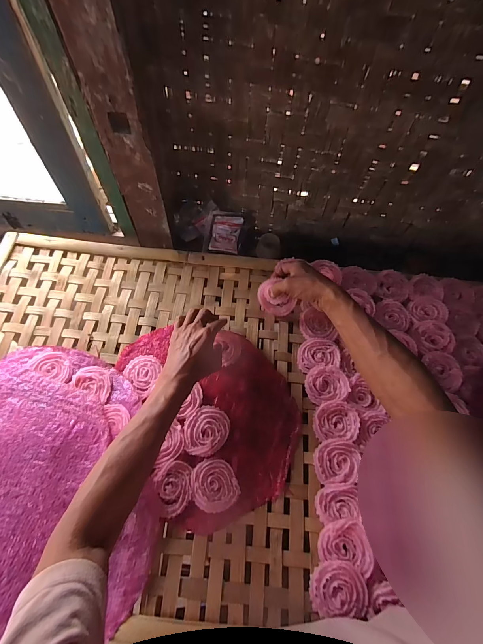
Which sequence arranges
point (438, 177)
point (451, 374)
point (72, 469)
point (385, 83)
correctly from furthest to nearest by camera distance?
point (438, 177) → point (451, 374) → point (385, 83) → point (72, 469)

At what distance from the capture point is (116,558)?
0.408 metres

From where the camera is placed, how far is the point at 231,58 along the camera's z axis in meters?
0.490

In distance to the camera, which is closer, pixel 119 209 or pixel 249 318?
pixel 249 318

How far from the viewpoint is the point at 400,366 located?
1.268 ft

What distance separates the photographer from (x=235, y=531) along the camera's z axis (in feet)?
1.441

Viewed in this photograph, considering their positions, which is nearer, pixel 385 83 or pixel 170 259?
pixel 385 83

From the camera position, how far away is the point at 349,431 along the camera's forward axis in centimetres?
49.7

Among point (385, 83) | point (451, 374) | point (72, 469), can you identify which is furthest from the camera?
point (451, 374)

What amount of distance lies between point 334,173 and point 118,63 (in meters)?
0.428

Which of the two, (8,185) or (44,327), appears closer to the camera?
(44,327)

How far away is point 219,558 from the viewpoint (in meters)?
0.424

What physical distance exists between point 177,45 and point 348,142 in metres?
0.333

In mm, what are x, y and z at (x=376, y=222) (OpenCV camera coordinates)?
(329, -244, 744)

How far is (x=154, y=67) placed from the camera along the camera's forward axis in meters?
0.509

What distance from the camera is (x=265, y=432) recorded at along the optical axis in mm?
502

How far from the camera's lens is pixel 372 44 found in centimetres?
44.7

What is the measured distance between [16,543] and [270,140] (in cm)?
76.1

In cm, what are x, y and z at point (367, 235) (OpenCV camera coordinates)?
(32.5, -22.3, 78.4)

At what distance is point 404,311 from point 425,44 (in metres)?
0.416

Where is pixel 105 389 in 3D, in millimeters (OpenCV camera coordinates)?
(-227, 113, 508)

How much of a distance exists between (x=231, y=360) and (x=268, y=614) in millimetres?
351

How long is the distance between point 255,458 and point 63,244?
0.566 meters
